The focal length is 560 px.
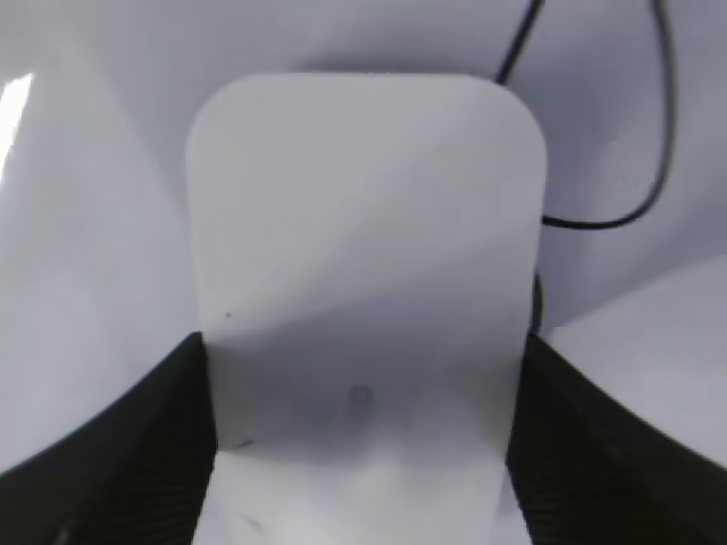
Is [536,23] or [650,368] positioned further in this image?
[650,368]

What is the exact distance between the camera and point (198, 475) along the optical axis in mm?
103

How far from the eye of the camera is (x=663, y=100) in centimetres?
11.7

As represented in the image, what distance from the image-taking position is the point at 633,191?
0.126 meters

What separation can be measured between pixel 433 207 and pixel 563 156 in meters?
0.044

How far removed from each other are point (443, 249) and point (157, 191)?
0.081 metres

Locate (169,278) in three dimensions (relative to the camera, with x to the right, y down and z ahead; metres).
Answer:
(-0.054, 0.007, 0.154)

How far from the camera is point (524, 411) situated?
105mm

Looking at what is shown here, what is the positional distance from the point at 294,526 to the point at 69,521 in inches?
2.68

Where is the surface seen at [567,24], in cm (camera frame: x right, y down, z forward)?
(4.1, -4.6, 11.5)

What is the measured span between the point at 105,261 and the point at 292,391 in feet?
0.252

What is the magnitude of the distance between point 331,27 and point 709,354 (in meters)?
0.120

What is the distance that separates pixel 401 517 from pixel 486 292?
53 millimetres

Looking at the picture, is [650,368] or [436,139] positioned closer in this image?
[436,139]

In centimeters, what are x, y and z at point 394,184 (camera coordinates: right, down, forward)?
(0.5, -1.2, 9.7)

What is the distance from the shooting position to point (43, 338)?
0.169 meters

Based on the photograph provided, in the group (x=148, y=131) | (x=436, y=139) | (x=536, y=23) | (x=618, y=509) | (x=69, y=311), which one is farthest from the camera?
(x=69, y=311)

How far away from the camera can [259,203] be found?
0.325 ft

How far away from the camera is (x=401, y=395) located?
4.29 inches

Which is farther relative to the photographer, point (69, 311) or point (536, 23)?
point (69, 311)

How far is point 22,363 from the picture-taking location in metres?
0.175

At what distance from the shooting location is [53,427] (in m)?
0.186

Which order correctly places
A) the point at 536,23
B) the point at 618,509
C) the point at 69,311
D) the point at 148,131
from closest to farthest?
the point at 618,509 < the point at 536,23 < the point at 148,131 < the point at 69,311
